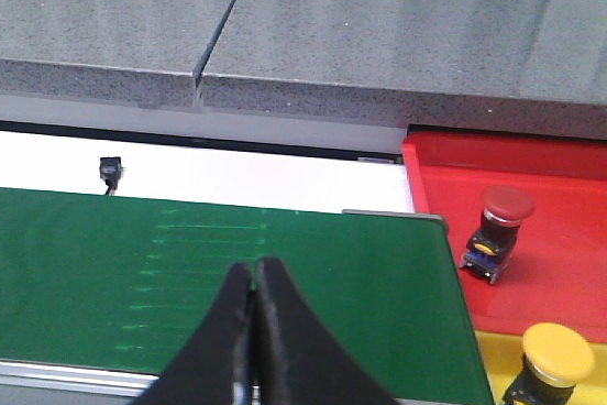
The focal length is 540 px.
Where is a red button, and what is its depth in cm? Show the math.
Pixel: (510, 204)
Edge pixels: (485, 203), (532, 203)
Size in the image = 532 - 485 = 47 px
Real size ≈ 3.4 cm
Depth = focal length * real size / size in the image = 540 * 3.4 / 47 = 39.1 cm
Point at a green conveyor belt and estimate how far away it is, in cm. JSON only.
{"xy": [26, 275], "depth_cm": 35.7}
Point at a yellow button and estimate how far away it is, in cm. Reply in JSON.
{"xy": [561, 358], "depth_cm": 30.6}
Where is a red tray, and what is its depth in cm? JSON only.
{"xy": [554, 278], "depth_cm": 45.5}
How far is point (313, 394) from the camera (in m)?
0.067
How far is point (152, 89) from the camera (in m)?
0.554
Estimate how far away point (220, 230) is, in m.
0.394
